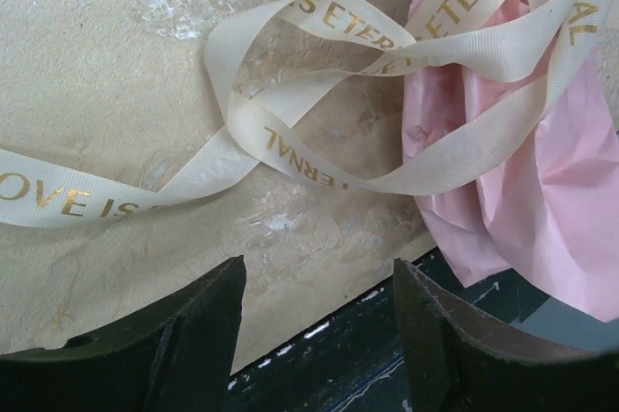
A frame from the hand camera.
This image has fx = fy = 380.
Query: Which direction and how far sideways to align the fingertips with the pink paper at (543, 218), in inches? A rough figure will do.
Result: It's 4 inches to the right.
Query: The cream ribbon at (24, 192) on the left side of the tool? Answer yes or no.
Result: Yes.
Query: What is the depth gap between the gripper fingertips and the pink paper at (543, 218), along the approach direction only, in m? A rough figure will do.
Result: It's 0.02 meters.
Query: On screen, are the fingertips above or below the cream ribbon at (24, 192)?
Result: In the shot, the fingertips are below the cream ribbon at (24, 192).
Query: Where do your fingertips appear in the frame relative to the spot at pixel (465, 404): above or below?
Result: The fingertips appear above the spot at pixel (465, 404) in the frame.
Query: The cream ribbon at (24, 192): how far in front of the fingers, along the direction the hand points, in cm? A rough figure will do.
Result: 2 centimeters.
